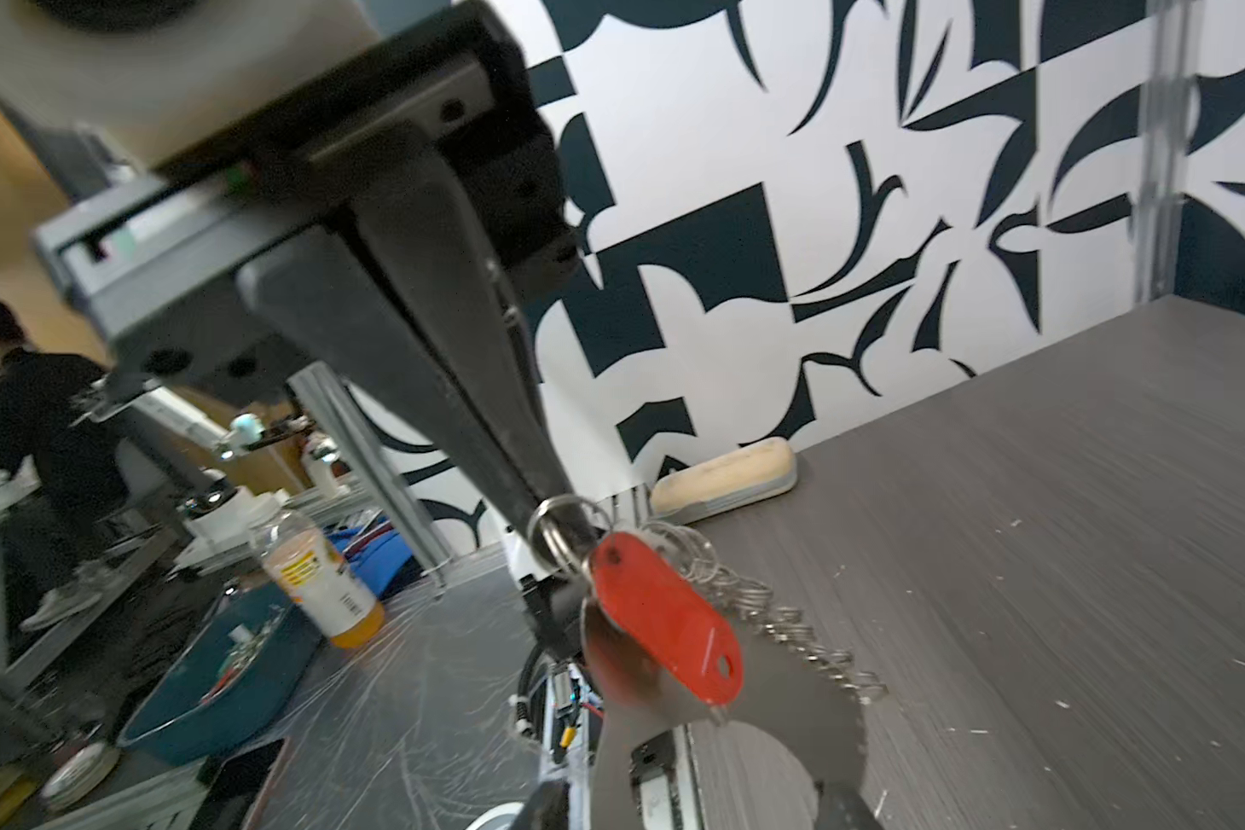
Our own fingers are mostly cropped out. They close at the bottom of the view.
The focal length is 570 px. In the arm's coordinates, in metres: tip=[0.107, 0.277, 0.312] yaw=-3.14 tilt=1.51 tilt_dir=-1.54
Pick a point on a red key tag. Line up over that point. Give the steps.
Red key tag: pixel (650, 600)
Where the gripper would land: below the picture
Gap right in the picture ≈ -0.008 m
Gap up in the picture ≈ 0.043 m
Picture right, in the arm's axes = (cos(yaw), sin(yaw)) = (cos(-3.14), sin(-3.14)) = (-1.000, -0.002)
Picture up, in the arm's axes = (-sin(yaw), cos(yaw)) = (0.002, -1.000)
Move = gap right · picture right + gap up · picture up = -0.008 · (-1.000, -0.002) + 0.043 · (0.002, -1.000) = (0.008, -0.043) m
Target = tip + move = (0.107, 0.277) + (0.008, -0.043) = (0.115, 0.234) m
Length of the move = √(0.008² + (-0.043)²) = 0.044 m
Lined up before moving (within 0.02 m)? 0.044 ≥ 0.02, so no
